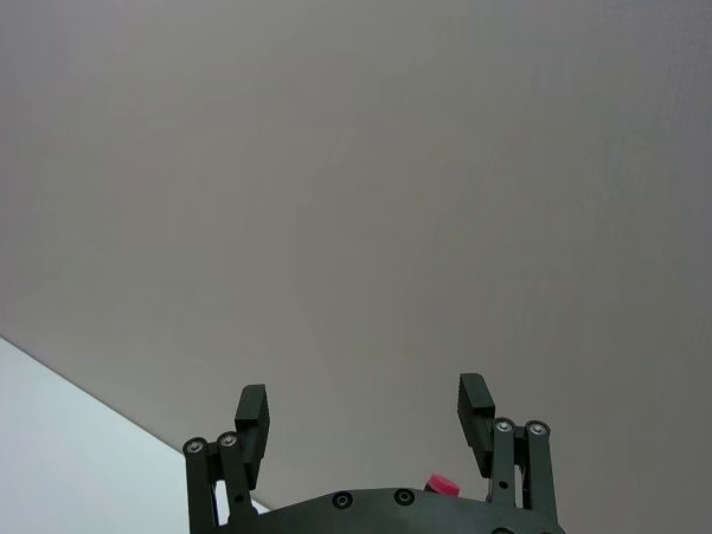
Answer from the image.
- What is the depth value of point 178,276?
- 41.9 cm from the camera.
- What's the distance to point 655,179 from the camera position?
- Roughly 20.3 cm.
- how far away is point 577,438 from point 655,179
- I'd say 13.4 cm.
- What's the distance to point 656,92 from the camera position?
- I'd say 19.8 cm.
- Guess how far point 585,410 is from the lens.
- Close to 23.7 cm.
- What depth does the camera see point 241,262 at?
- Maybe 36.9 cm.
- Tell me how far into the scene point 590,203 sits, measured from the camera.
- Estimated at 22.0 cm.
